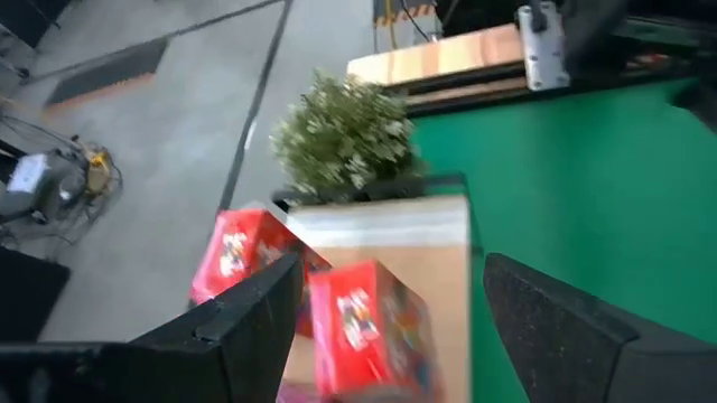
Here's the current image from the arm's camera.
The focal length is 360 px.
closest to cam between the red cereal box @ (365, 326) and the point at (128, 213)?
the red cereal box @ (365, 326)
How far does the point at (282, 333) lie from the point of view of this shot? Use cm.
8.8 centimeters
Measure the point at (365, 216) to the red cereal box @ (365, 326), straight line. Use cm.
18.4 centimeters
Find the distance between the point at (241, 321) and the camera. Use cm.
6.5 centimeters
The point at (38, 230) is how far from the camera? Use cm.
236.8 centimeters
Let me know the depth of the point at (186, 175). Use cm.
209.1 centimeters
